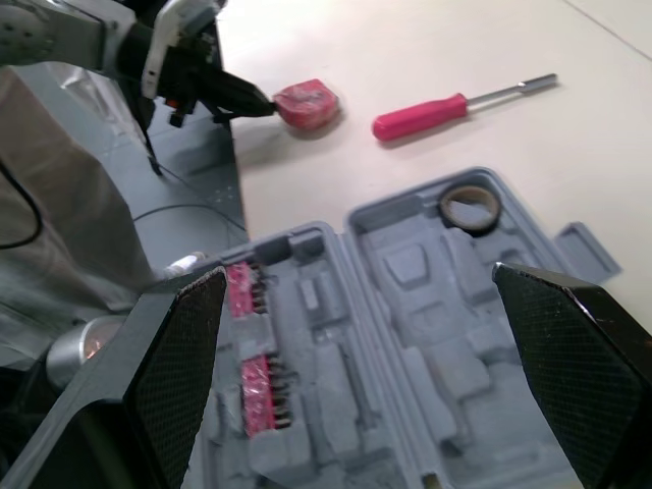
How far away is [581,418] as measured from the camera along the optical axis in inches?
2.73

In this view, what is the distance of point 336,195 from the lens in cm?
33.9

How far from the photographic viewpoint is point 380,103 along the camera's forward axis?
0.396 metres

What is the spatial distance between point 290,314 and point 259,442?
84mm

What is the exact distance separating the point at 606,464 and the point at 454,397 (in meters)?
0.170

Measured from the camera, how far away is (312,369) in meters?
0.250

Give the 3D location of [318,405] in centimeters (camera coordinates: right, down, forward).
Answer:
(-0.5, 9.4, 23.3)

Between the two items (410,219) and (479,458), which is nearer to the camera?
(479,458)

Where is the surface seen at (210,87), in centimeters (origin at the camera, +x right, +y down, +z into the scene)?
(-10.8, -14.8, 37.0)

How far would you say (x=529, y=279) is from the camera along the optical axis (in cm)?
8.6

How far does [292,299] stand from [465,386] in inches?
4.92

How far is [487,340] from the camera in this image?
0.234m

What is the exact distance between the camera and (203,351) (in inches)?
3.22

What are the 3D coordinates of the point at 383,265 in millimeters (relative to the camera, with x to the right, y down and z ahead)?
(40, 14, 284)

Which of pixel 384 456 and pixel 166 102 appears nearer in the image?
pixel 384 456

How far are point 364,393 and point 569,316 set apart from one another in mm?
177

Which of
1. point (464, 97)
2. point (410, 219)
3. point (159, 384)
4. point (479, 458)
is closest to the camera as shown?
point (159, 384)

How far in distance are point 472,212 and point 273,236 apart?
0.485ft

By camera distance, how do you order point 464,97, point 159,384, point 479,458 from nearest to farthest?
point 159,384 < point 479,458 < point 464,97

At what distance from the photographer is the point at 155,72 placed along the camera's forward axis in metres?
0.347

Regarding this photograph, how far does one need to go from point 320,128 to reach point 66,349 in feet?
1.037

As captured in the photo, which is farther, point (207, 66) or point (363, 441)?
point (207, 66)

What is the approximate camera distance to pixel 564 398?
74mm
